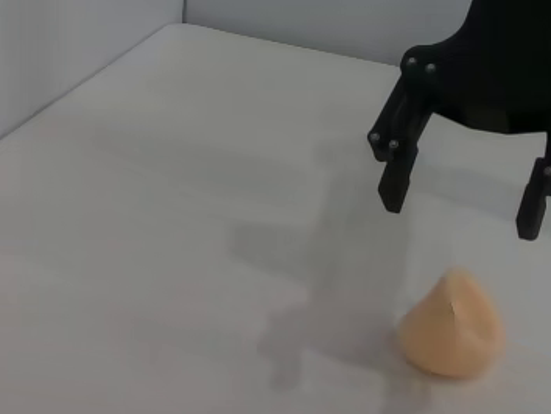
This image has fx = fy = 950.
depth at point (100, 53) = 896 mm
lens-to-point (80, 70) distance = 861 mm
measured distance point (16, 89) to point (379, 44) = 421 mm
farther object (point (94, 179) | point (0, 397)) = point (94, 179)
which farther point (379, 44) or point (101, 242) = point (379, 44)
